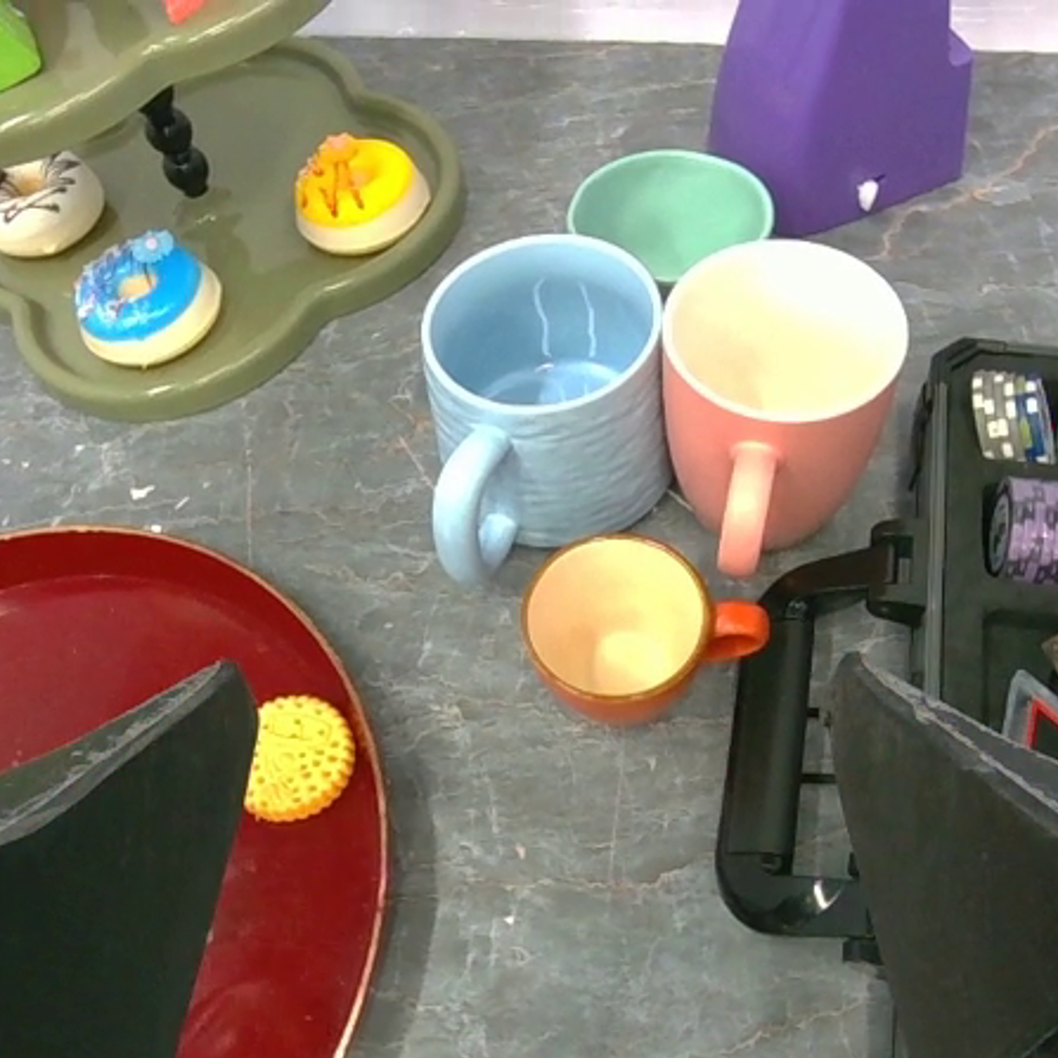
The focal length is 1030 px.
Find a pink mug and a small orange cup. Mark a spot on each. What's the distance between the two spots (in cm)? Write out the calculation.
Pink mug: at (786, 325), depth ≈ 36.9 cm
Small orange cup: at (626, 626), depth ≈ 35.1 cm
Gap in the image plane ≈ 12.3 cm
Depth gap = 36.9 − 35.1 = 1.8 cm
Total distance = √(gap in the image plane² + depth gap²) = √(12.3² + 1.8²) = 12.4 cm
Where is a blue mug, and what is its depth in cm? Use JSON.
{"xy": [543, 318], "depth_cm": 42.4}
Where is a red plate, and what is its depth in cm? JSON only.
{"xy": [20, 637], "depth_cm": 43.0}
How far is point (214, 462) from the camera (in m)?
0.473
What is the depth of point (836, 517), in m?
0.422
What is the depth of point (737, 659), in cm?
39.5
